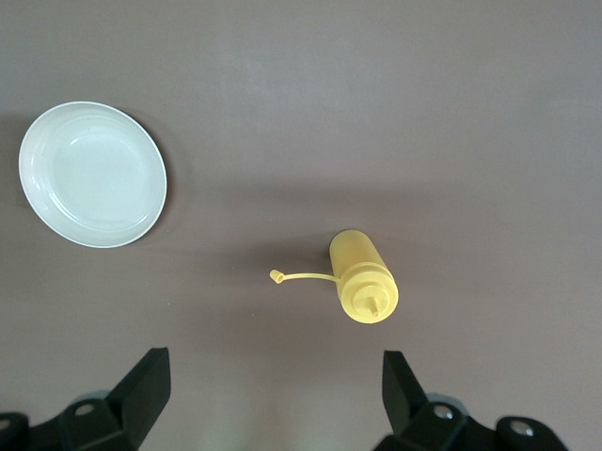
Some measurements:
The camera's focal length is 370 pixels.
**Which of the point at (50, 87) and the point at (223, 358) is at the front, depth-wise?**
point at (50, 87)

**From the camera's point of view, is the point at (340, 314) or the point at (415, 77) farther away?**
point at (340, 314)

**Range to the point at (350, 246) (cm)?**
45

**Quick one: depth of the point at (208, 349) (cm)?**
59

**Say how far the point at (340, 314) is from the point at (415, 77). In cm, please.**
36

